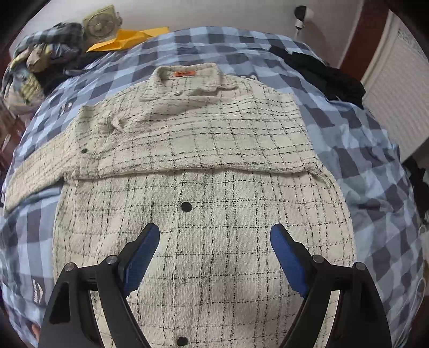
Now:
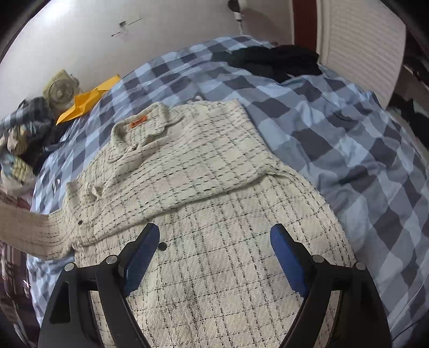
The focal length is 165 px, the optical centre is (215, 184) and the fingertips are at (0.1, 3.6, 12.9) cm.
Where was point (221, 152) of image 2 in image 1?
[272, 134]
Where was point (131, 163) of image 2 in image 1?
[173, 107]
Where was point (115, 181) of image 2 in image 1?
[147, 118]
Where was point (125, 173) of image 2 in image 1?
[162, 114]
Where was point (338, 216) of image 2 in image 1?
[354, 233]
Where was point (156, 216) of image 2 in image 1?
[189, 171]
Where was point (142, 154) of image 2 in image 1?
[188, 102]
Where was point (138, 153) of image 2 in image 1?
[184, 99]
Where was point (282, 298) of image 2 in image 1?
[295, 295]
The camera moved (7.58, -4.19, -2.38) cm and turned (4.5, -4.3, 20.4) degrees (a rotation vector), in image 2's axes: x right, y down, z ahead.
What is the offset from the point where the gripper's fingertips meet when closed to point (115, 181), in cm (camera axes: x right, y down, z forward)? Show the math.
In image 1: (147, 118)
Lens distortion: too large to triangulate
Depth ≈ 29.3 cm
Right of the camera ≈ -20.8 cm
Down from the camera ≈ -0.6 cm
From the fingertips = (right, down, depth) − fingertips = (-20.8, -0.6, 29.3) − (0.1, 3.6, 12.9) = (-20.9, -4.2, 16.4) cm
Between the fingers? no
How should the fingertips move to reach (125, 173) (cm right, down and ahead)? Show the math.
In image 1: (162, 114)
Lens distortion: too large to triangulate
Depth ≈ 30.2 cm
Right of the camera ≈ -18.6 cm
Down from the camera ≈ -2.4 cm
From the fingertips = (right, down, depth) − fingertips = (-18.6, -2.4, 30.2) − (0.1, 3.6, 12.9) = (-18.7, -6.0, 17.3) cm
Between the fingers? no
